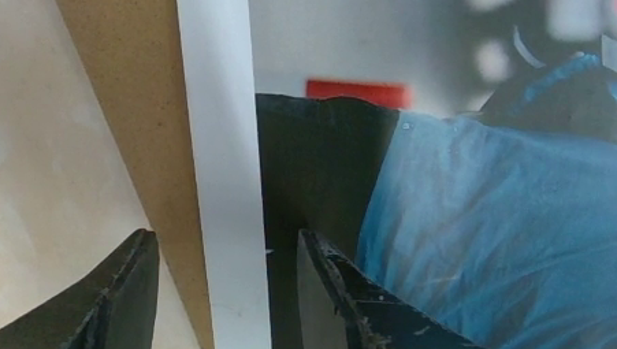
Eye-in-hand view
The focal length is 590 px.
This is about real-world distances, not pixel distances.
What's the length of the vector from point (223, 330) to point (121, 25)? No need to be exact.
around 9 cm
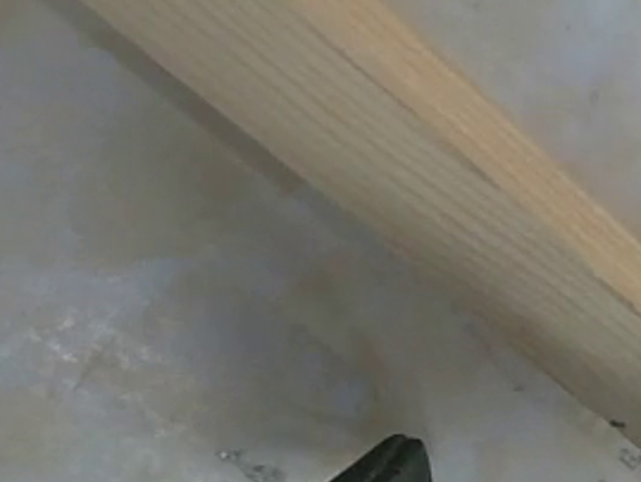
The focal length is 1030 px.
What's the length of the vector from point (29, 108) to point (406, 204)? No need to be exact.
around 5 cm
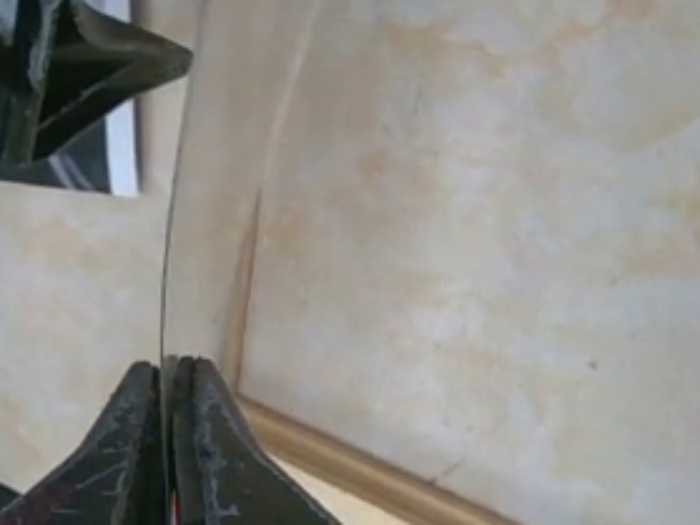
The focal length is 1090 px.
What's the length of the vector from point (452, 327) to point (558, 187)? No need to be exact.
around 7 cm
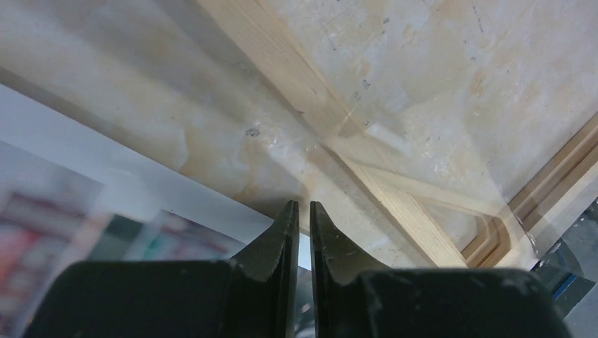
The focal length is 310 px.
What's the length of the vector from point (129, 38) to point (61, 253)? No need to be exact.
around 9 cm
